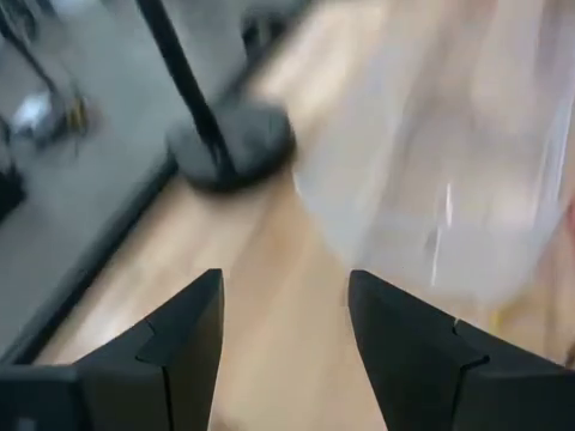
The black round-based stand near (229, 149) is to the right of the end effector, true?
No
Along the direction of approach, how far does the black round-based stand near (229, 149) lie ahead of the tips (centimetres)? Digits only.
27.8
